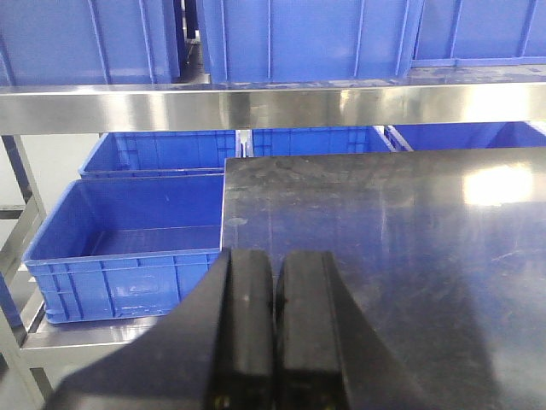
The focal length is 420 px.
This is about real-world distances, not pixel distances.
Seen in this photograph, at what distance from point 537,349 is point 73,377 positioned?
1.254 feet

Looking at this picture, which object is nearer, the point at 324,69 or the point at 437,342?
the point at 437,342

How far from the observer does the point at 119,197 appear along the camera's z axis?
111.5 centimetres

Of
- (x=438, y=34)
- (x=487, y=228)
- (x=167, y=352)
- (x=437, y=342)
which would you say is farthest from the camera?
(x=438, y=34)

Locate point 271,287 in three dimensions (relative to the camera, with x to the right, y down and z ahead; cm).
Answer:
(0.3, 2.5, 10.3)

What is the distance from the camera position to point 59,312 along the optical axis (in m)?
0.866

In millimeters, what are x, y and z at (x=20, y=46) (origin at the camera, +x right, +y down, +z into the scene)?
(-322, -188, 574)

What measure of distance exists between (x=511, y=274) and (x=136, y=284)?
0.665 meters

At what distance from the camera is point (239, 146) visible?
124.8 centimetres

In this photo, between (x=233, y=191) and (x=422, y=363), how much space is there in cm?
29.8

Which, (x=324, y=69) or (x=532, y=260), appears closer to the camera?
(x=532, y=260)

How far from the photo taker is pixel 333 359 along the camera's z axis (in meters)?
0.073

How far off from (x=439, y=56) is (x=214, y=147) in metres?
0.833

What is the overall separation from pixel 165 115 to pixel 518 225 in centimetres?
45.6

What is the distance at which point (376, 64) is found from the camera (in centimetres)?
63.9

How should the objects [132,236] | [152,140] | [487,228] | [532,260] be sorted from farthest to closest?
[152,140], [132,236], [487,228], [532,260]

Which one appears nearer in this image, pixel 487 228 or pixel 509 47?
pixel 487 228

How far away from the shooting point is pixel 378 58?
63.5 centimetres

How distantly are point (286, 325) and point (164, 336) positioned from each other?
24 millimetres

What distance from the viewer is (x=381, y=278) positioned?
0.404m

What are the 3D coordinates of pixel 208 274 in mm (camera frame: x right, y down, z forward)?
(-13, 21, 103)

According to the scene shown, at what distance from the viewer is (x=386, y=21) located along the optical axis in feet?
2.000

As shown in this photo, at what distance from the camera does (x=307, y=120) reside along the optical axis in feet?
1.973
